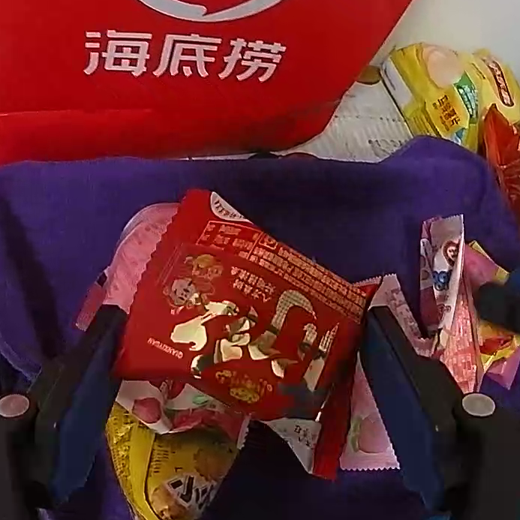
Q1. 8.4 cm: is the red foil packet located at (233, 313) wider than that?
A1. no

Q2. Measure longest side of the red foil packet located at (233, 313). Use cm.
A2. around 5.6 cm

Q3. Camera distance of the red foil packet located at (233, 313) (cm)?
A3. around 9.7 cm

